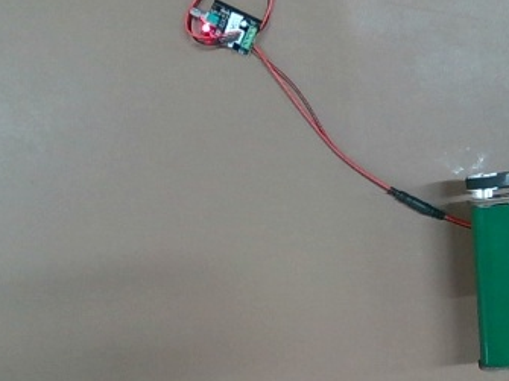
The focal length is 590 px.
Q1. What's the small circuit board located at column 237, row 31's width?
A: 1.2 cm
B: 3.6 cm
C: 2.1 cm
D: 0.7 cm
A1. B

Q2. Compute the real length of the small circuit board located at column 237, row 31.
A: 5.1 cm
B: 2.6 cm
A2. A

